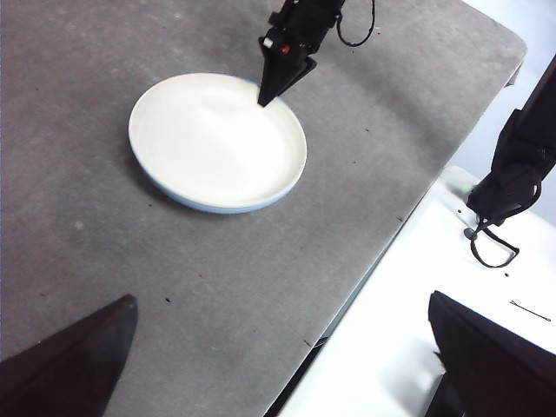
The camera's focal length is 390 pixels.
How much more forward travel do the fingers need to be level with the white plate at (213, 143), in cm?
41.5cm
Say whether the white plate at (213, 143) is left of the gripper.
yes
